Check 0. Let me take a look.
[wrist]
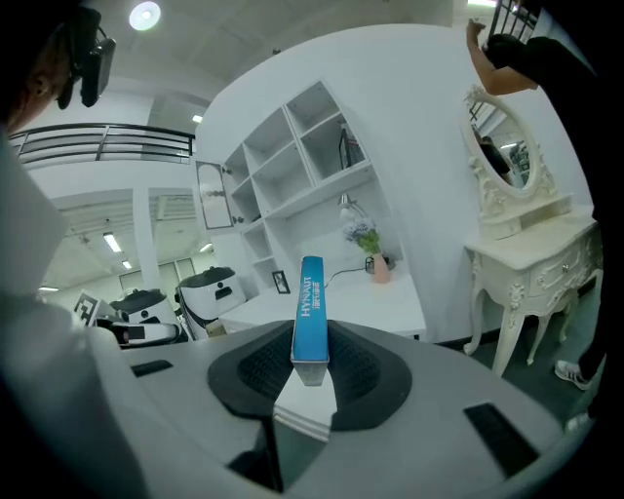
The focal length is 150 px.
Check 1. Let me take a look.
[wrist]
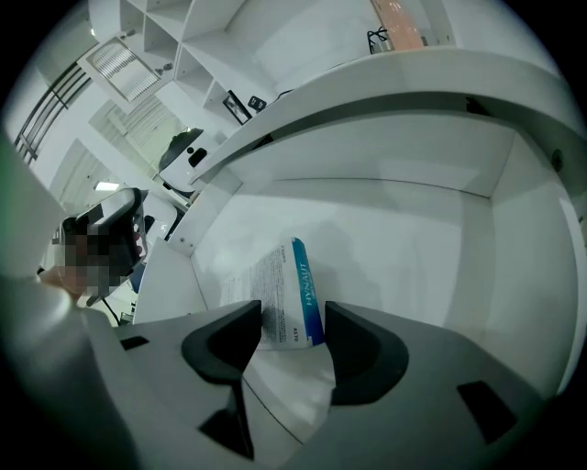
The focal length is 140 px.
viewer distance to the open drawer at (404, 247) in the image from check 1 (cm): 10.4
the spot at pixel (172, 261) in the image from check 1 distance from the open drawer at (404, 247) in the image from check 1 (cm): 42.1
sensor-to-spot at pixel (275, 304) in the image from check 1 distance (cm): 10.6
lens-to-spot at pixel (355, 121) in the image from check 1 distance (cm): 10.8
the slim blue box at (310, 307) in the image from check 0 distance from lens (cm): 10.9
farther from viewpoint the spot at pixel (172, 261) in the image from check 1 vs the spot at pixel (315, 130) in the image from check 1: spot at pixel (172, 261) in the image from check 1
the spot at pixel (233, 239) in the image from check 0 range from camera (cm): 161.0
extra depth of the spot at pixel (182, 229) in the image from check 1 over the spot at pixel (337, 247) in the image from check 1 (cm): 19.7
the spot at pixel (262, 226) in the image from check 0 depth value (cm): 104.5
